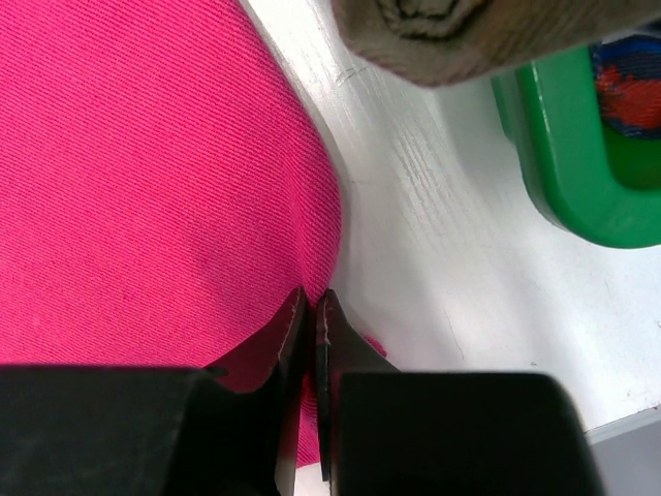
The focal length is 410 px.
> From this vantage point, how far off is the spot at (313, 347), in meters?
0.091
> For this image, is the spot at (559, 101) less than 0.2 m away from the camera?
Yep
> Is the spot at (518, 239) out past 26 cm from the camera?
Nope
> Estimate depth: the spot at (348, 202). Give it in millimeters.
135
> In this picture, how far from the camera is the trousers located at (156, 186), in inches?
5.4
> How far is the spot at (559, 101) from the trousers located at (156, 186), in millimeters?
119
